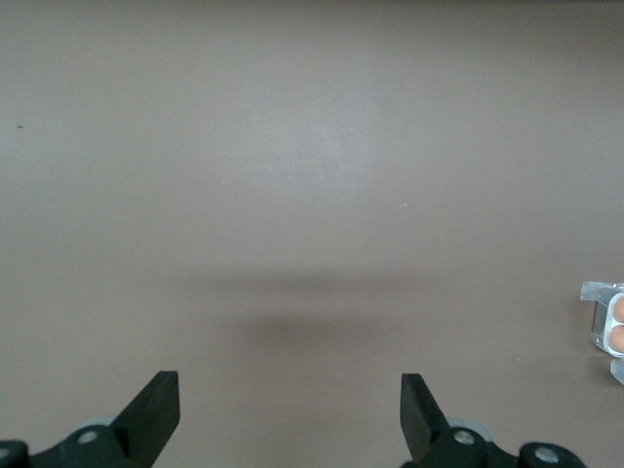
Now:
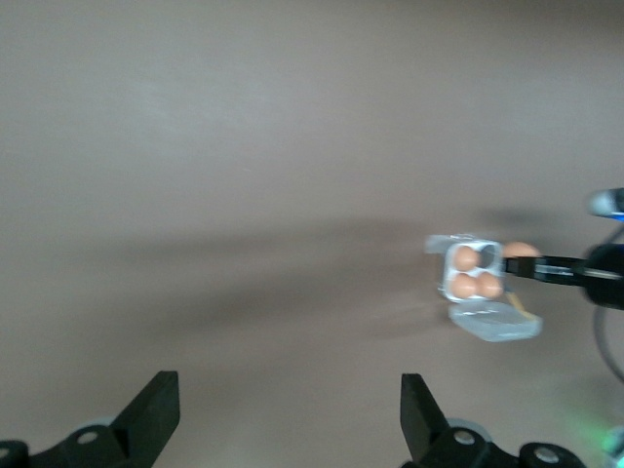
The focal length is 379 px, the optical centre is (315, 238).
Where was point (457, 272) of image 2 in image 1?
[618, 324]
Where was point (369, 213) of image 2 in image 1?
[520, 253]
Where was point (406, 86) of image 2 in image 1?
[567, 130]
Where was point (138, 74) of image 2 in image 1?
[323, 122]
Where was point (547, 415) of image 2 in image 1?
out of view
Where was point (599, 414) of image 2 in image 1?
out of view
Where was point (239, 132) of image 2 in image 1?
[401, 171]
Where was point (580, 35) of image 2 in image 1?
out of view
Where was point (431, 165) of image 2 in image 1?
[592, 208]
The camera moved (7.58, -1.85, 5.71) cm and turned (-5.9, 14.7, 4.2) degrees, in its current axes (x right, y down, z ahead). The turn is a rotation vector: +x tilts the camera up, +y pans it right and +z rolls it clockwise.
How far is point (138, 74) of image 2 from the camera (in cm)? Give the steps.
Match in image 1: (323, 122)
Lens distortion: small
With the camera's turn undone = (323, 122) rotated by (5.9, -14.7, -4.2) degrees = (212, 77)
Shift in x = 212 - 138 = 74 px
Pixels from centre = 212 - 315 = -103 px
Depth = (focal length * move right - pixels from centre * move ahead) / shift = (379 * 7.58 - (-103) * 5.71) / 74 = (2872.82 - (-588.13)) / 74 = 3460.95 / 74 = 46.8 cm
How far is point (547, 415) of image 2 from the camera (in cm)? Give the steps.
Match in image 1: out of view, so can't triangulate
Depth ≈ 77.7 cm
